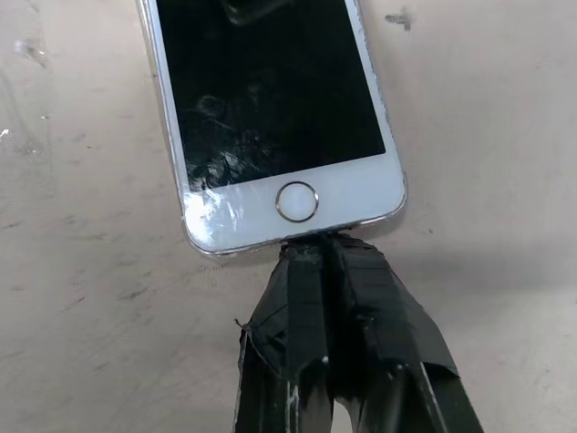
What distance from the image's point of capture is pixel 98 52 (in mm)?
104

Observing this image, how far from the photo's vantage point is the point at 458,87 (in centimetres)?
11.0

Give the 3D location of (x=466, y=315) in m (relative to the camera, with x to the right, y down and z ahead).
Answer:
(0.052, 0.029, 0.105)

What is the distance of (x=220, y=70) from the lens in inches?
3.81

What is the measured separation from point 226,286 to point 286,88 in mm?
57

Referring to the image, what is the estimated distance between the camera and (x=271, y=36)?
0.325ft

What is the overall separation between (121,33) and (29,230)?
63mm

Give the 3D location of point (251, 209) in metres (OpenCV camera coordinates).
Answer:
(-0.010, -0.002, 0.093)

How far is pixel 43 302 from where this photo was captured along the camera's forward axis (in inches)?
3.85

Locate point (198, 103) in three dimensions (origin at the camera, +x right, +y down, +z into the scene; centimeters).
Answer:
(-2.4, -3.0, 9.6)

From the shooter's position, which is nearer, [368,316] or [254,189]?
[368,316]

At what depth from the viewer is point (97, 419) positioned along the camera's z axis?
9.6 cm

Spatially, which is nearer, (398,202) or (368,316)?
(368,316)

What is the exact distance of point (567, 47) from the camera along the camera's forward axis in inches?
4.46

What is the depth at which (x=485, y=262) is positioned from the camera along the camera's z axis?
0.348ft

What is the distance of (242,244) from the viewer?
93 mm

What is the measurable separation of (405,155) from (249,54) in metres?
0.053

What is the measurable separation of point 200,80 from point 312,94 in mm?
30

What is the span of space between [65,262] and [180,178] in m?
0.041

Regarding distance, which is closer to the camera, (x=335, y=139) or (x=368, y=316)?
(x=368, y=316)
